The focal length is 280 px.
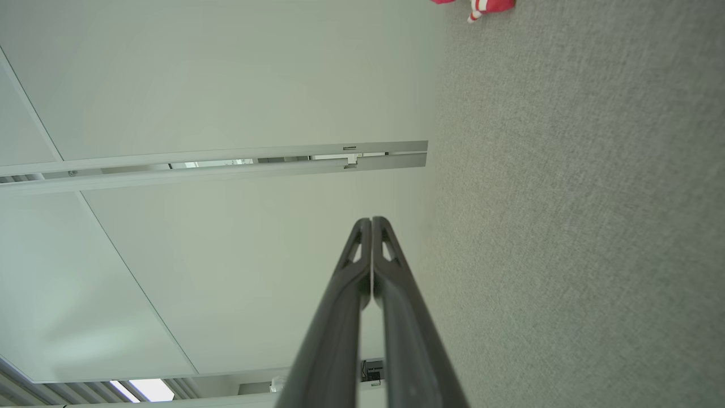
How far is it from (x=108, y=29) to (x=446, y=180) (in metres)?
0.78

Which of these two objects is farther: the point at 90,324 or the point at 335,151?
the point at 90,324

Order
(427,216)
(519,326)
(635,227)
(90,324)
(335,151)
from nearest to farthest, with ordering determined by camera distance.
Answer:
(635,227), (519,326), (427,216), (335,151), (90,324)

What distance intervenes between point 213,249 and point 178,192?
0.21m

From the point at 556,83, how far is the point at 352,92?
584mm

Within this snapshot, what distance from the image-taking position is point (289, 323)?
3.657 feet

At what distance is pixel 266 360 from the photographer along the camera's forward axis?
123.8 cm

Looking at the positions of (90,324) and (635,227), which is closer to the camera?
(635,227)

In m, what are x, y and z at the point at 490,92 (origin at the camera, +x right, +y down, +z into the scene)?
(0.108, -0.092, 0.233)

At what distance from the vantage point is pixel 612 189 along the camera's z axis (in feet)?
0.43

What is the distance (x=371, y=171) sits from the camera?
2.620 feet

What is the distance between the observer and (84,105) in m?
0.66

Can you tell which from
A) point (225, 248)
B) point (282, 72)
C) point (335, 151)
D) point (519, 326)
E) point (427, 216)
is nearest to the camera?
point (519, 326)

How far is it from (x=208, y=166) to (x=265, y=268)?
0.39m

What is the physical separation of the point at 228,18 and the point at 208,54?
9.0 cm

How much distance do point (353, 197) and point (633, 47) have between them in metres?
0.74

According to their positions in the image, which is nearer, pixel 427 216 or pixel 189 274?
pixel 427 216

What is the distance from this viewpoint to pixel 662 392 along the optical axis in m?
0.11

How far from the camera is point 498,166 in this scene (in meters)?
0.22

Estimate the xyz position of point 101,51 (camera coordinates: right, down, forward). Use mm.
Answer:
(-586, -336, 597)

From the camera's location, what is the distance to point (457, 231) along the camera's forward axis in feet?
1.01

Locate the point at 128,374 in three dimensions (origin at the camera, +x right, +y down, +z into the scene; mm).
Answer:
(-1058, 788, 1207)

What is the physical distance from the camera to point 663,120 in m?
0.11
